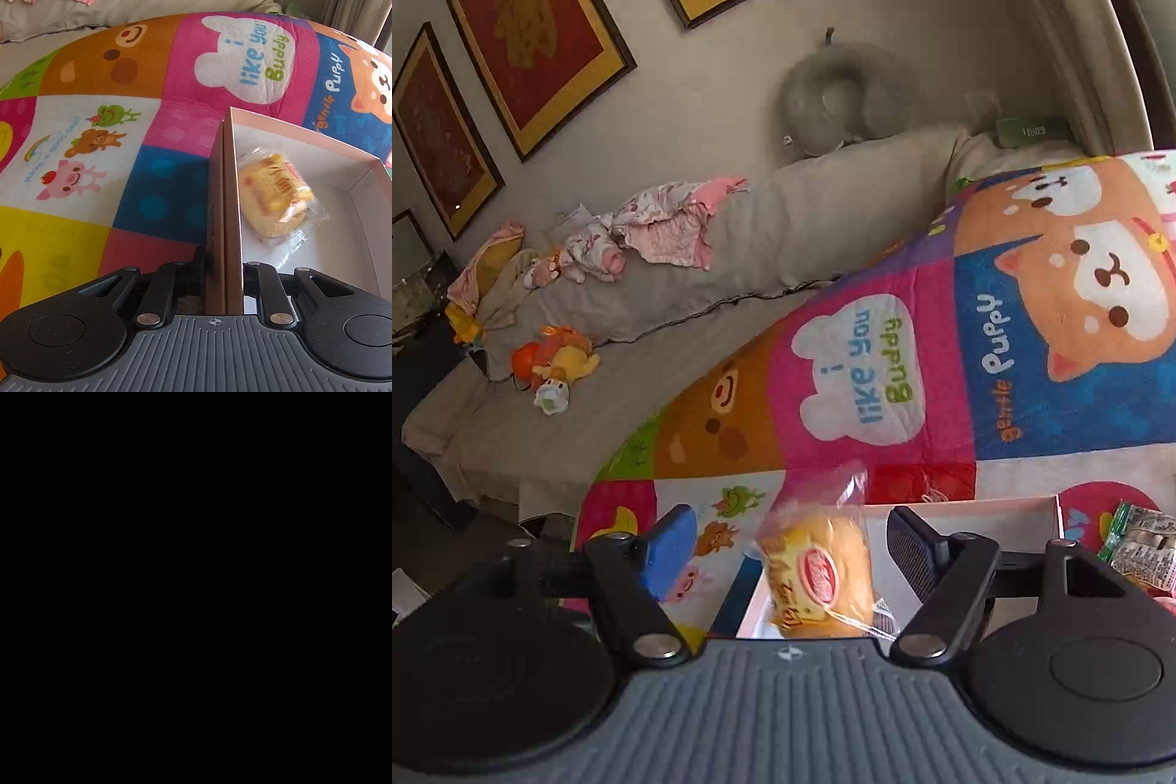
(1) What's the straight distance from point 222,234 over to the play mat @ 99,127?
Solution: About 8.6 inches
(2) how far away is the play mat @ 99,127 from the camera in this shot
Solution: About 10.0 inches
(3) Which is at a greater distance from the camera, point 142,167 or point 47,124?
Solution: Point 47,124
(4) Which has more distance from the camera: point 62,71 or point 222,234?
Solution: Point 62,71
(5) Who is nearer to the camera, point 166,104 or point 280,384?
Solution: Point 280,384
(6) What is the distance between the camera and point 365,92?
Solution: About 9.9 inches
